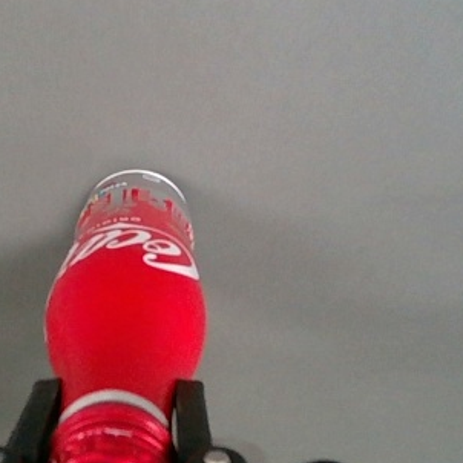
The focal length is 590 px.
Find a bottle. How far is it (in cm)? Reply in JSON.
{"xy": [121, 316], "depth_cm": 15.7}
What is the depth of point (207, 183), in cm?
29.2
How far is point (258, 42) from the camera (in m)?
0.275
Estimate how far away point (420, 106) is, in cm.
28.6
